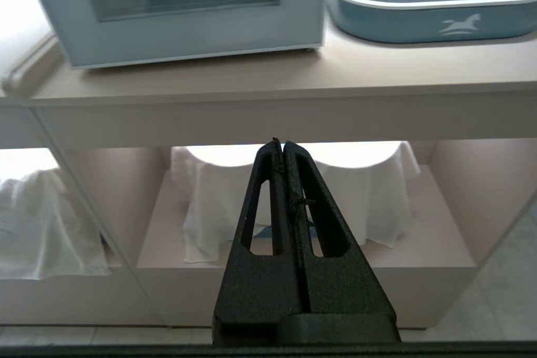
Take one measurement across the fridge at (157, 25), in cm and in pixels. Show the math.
Real size ≈ 37.6 cm
Edge pixels: (50, 25), (323, 25)
Size in pixels = 323 - 50 = 273 px
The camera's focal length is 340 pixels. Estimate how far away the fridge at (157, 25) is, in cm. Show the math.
Depth = focal length · real size / size in pixels = 340 · 37.6 / 273 = 46.8 cm
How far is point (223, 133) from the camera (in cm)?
51.7
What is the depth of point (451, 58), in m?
0.493
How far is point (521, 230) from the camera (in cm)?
130.3
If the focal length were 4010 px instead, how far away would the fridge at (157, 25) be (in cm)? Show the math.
Depth = focal length · real size / size in pixels = 4010 · 37.6 / 273 = 552.3 cm
